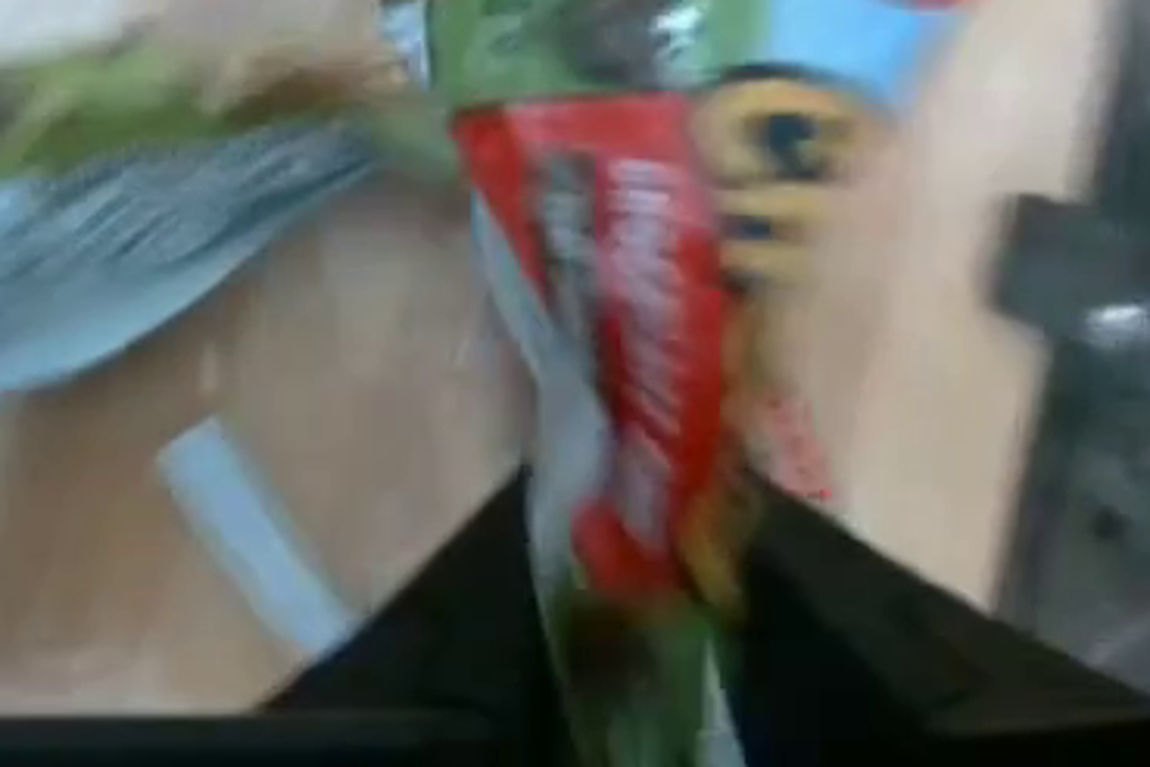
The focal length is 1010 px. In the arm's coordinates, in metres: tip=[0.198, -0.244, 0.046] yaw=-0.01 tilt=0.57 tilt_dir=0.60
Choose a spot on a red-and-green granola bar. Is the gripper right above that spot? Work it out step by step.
Red-and-green granola bar: at (649, 335)
Spot straight below the gripper: (437, 425)
Gap right in the image ≈ -0.017 m, after correcting for the viewing angle (in raw pixels, the point is right of the landing spot)
Gap up in the image ≈ 0.019 m
Image right, in the arm's axes = (cos(yaw), sin(yaw)) = (cos(-0.01), sin(-0.01)) = (1.000, -0.010)
Image up, in the arm's axes = (-sin(yaw), cos(yaw)) = (0.010, 1.000)
Move = gap right * image right + gap up * image up = -0.017 * (1.000, -0.010) + 0.019 * (0.010, 1.000) = (-0.017, 0.019) m
Target = tip + move = (0.198, -0.244) + (-0.017, 0.019) = (0.181, -0.225) m
Length of the move = sqrt((-0.017)^2 + 0.019^2) = 0.025 m
Lined up (within 0.02 m)? 0.025 >= 0.02, so no
